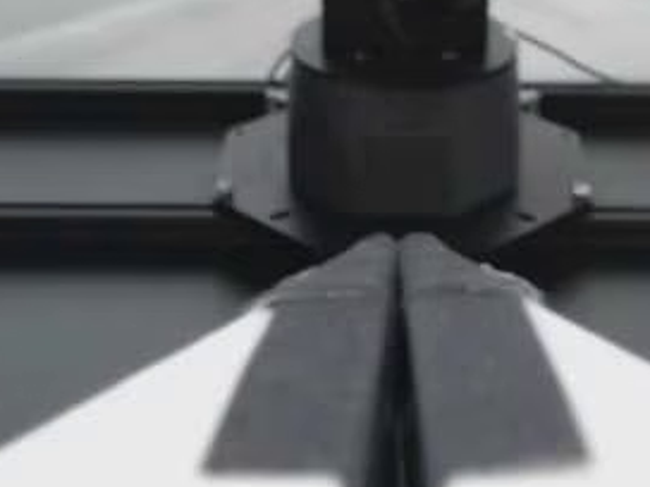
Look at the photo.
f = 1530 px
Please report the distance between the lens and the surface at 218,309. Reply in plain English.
Estimated at 0.742 metres.
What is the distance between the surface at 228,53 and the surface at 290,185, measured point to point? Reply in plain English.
I'd say 0.251 metres.
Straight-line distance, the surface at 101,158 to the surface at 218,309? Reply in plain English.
About 0.181 metres.
